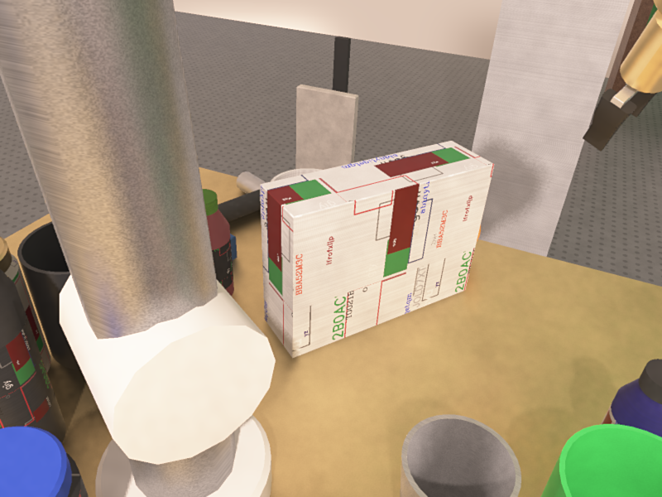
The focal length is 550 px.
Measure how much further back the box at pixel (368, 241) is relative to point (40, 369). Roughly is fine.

The depth of the box at pixel (368, 241) minus the depth of point (40, 369) comes out to 9 cm.

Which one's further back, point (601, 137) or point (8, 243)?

Comparing point (601, 137) with point (8, 243), the object at greater depth is point (8, 243).

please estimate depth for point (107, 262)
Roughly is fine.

The depth of point (107, 262) is 24 cm.

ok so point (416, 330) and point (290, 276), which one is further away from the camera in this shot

Between point (416, 330) and point (290, 276), the more distant from the lens is point (416, 330).

